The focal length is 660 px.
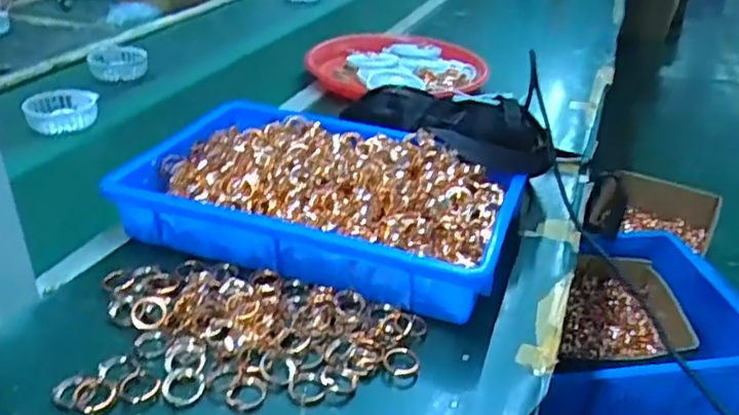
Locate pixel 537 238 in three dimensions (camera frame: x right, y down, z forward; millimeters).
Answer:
(173, 32, 675)

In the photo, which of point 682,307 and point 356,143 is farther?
point 682,307

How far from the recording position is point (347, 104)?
934 mm

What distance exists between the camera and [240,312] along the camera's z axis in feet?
1.710

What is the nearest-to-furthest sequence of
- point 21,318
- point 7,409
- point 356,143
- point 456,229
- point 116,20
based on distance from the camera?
point 7,409 < point 21,318 < point 456,229 < point 356,143 < point 116,20

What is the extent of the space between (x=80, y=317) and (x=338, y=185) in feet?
0.824

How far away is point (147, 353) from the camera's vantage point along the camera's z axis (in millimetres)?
494

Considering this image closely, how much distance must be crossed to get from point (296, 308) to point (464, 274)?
138 millimetres

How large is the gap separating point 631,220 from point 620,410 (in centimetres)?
69.4

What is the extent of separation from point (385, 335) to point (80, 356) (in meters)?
0.229

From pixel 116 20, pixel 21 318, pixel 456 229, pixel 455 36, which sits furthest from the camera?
pixel 455 36

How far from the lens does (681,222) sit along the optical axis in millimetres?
1769

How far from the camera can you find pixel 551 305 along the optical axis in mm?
577

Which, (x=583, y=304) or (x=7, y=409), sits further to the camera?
(x=583, y=304)

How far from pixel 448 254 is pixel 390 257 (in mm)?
98

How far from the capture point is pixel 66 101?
85.6 centimetres

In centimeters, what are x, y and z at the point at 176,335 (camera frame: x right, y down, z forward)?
(-14.9, 9.9, 50.6)

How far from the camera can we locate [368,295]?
552 mm

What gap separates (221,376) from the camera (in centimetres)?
47.2

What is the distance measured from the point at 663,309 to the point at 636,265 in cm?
10.4

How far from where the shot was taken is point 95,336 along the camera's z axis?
1.662 ft

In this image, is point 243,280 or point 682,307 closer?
point 243,280

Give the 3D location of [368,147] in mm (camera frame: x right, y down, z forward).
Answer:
(-1, -63, 684)
